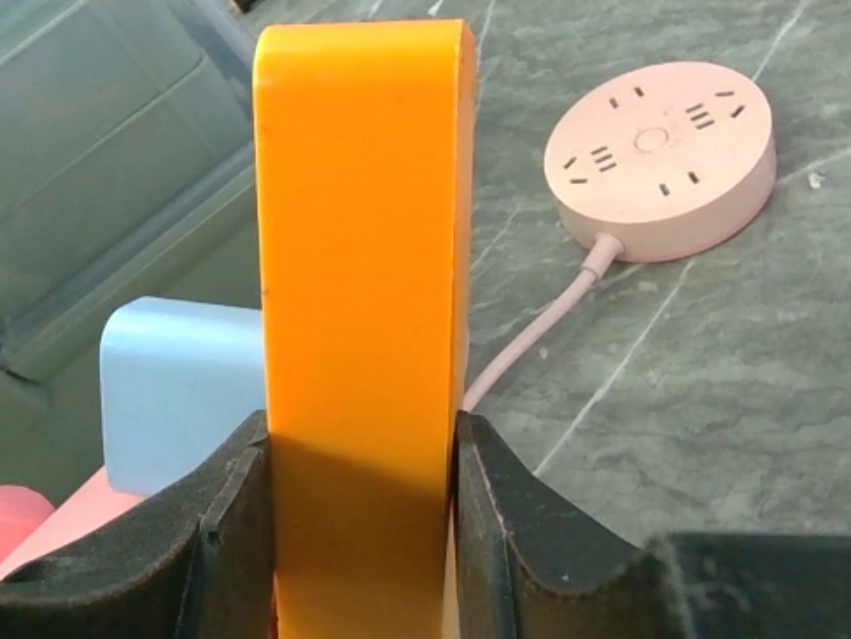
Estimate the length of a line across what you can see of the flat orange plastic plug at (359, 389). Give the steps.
Physical size ≈ 3.1 cm
Opposite edges: (267, 389), (461, 389)
Apparent size = 461 - 267 = 194 px
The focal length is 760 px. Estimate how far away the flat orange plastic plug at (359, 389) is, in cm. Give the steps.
Depth = focal length * physical size / apparent size = 760 * 3.1 / 194 = 12.1 cm
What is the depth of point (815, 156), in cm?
33.8
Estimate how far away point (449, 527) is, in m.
0.132
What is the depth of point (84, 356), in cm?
32.9
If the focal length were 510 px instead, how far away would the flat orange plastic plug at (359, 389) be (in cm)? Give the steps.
Depth = focal length * physical size / apparent size = 510 * 3.1 / 194 = 8.1 cm
